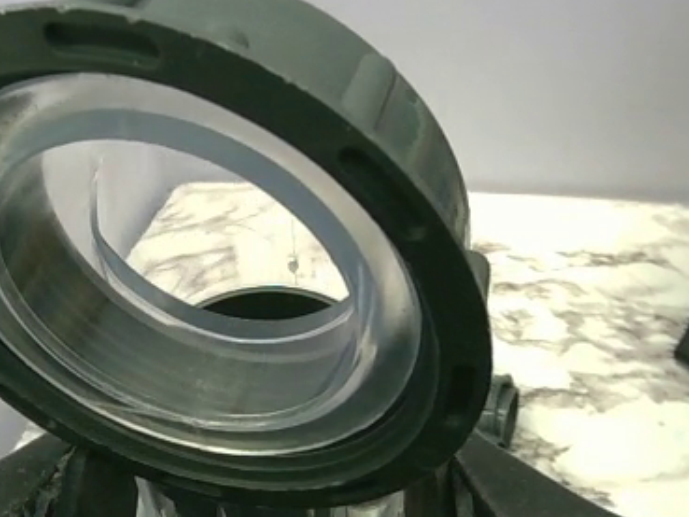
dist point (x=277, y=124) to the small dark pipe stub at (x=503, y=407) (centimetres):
55.3
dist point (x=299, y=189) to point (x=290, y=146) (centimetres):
0.7
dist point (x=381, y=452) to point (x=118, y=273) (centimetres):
4.9
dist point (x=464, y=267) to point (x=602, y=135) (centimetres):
70.3
